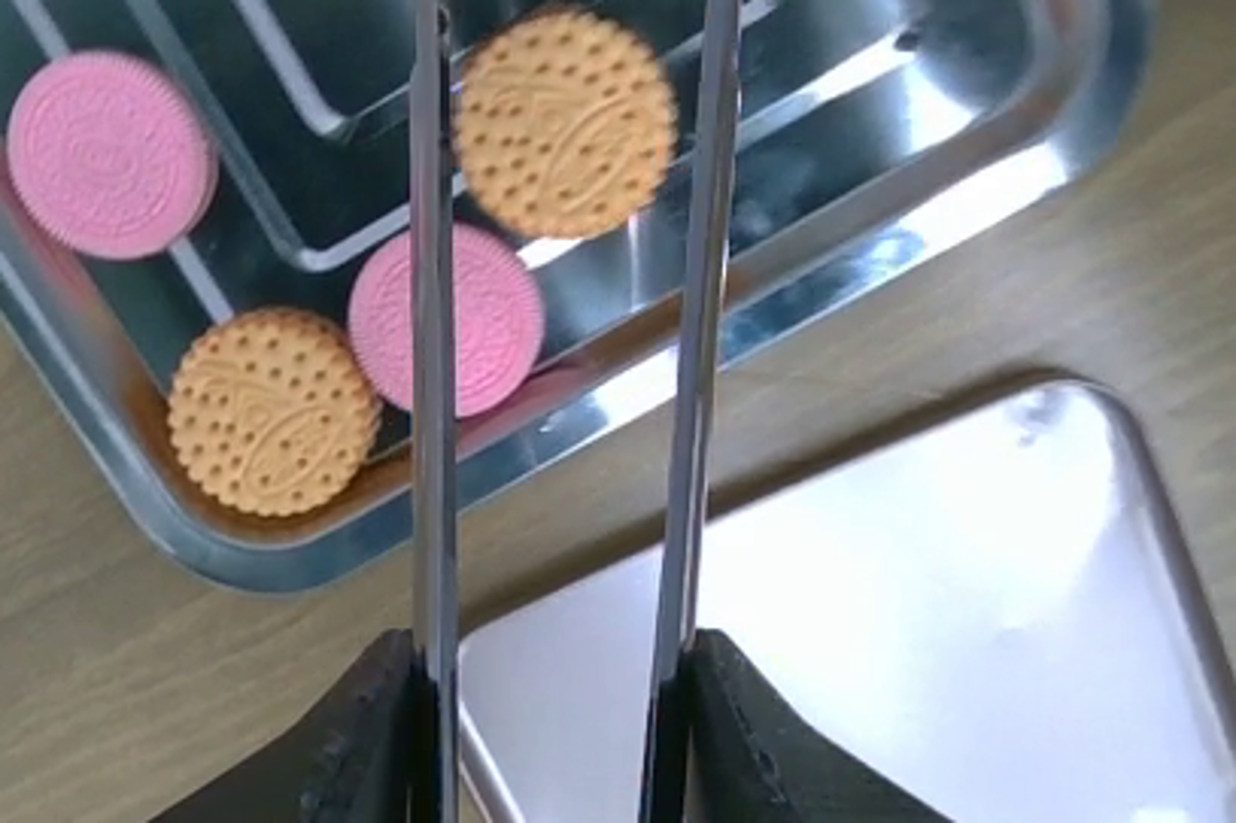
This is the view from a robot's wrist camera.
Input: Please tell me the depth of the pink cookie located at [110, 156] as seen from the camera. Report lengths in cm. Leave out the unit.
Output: 26.7
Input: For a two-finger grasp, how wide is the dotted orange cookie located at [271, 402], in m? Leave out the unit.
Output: 0.048
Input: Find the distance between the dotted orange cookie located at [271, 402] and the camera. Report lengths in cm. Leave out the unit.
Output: 27.7
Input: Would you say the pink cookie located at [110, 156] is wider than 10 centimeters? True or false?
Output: False
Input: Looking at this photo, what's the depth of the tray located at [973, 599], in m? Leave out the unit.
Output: 0.299
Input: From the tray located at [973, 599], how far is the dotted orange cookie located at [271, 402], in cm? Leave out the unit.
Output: 17.9
